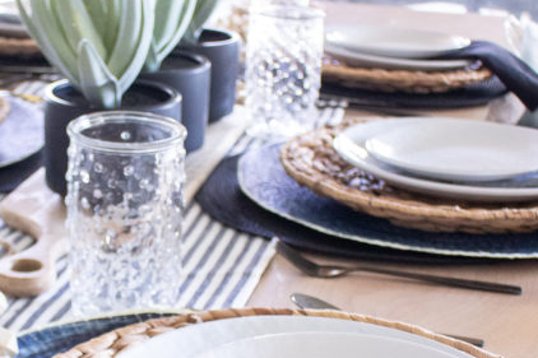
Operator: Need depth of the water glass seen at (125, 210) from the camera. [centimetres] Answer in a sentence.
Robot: Measured from the camera, the water glass seen at (125, 210) is 99.2cm away.
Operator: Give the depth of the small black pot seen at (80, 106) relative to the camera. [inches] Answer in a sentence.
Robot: Looking through the camera, the small black pot seen at (80, 106) is about 44.3in away.
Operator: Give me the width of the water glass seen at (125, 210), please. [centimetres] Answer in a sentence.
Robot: The real-world width of the water glass seen at (125, 210) is close to 7.0cm.
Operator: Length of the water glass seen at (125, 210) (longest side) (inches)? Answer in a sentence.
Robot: Lengthwise, the water glass seen at (125, 210) comes in at around 4.7in.
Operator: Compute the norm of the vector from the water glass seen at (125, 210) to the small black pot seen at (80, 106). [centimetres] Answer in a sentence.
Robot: The distance of the water glass seen at (125, 210) from the small black pot seen at (80, 106) is about 15.7cm.
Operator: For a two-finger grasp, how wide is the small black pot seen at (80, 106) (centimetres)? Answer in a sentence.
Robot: To grasp the small black pot seen at (80, 106), the gripper must open about 9.4cm.
